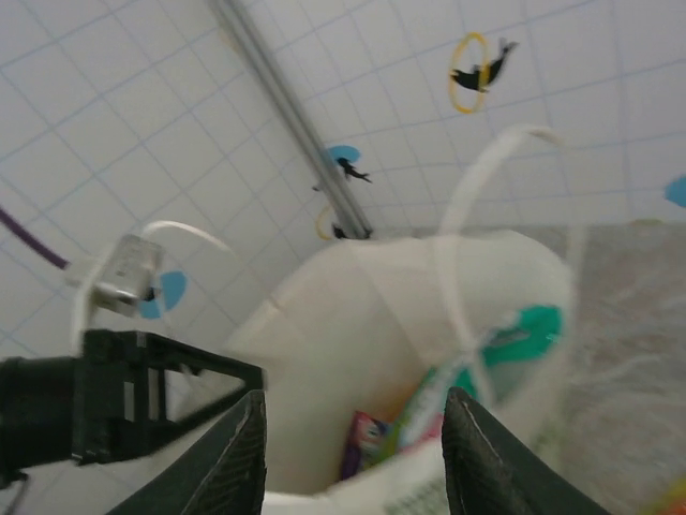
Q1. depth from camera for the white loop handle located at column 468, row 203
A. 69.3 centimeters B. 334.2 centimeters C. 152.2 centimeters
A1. A.

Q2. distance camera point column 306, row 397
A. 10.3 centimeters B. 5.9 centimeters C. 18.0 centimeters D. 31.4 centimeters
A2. D.

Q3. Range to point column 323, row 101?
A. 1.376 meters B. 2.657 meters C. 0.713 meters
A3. C.

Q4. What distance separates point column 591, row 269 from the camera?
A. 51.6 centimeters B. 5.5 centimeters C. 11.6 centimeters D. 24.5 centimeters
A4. A.

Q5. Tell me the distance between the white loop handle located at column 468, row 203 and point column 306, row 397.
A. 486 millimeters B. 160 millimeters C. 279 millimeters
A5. A.

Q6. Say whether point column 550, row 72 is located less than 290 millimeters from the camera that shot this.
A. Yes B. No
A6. B.

